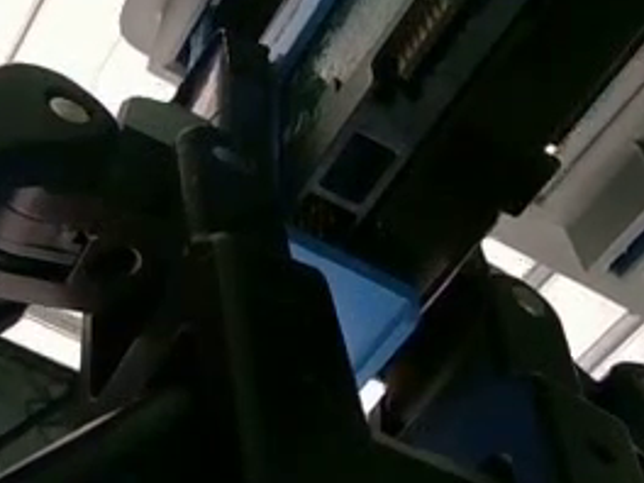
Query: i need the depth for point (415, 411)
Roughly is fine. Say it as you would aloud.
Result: Thirteen centimetres.
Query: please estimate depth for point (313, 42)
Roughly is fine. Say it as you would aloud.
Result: Fourteen centimetres.
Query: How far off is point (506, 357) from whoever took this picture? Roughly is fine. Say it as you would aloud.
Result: Eleven centimetres.
